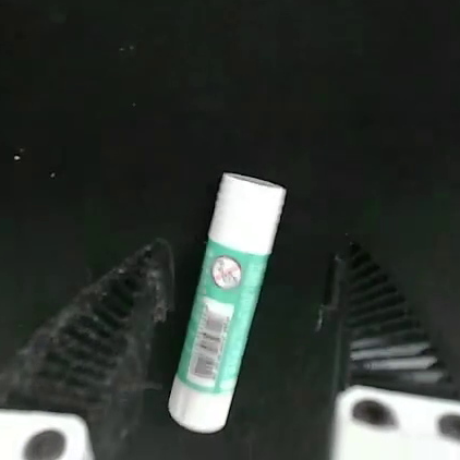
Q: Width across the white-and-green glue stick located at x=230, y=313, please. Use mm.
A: Approximately 20 mm.
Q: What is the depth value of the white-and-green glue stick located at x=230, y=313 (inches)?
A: Approximately 6.1 in.
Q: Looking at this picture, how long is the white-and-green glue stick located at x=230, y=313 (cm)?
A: Approximately 8.7 cm.
